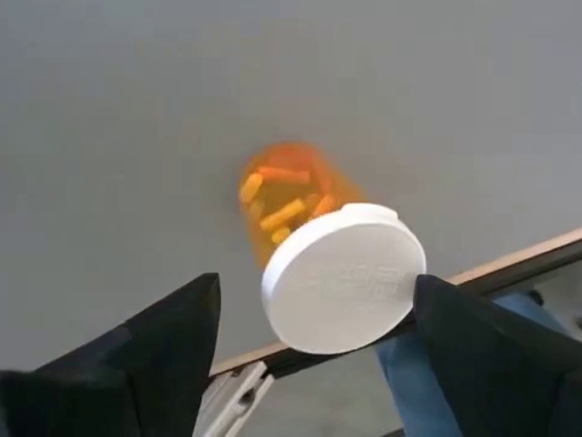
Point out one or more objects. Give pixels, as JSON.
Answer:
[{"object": "orange bottle", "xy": [291, 199]}]

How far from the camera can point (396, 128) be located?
6.02 inches

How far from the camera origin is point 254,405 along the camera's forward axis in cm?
20.7

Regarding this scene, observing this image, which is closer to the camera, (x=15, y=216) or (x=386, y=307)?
(x=386, y=307)

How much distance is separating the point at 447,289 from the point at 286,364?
5.50 inches

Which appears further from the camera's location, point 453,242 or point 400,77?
point 453,242

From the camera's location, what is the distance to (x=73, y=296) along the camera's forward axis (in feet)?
0.553

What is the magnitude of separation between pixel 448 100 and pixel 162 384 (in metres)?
0.138

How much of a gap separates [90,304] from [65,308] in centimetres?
1.1

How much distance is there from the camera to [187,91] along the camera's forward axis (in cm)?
13.4

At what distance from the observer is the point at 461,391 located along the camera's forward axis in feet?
0.274

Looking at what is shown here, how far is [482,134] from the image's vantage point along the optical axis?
0.160 metres

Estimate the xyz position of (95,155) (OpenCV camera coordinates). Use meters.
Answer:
(-0.070, -0.023, 0.140)

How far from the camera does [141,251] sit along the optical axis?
16.3 cm

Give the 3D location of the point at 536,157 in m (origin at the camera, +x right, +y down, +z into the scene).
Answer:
(0.105, -0.026, 0.169)

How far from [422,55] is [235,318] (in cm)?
13.8

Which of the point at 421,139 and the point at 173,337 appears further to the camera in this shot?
the point at 421,139

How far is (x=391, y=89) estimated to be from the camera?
14.5cm
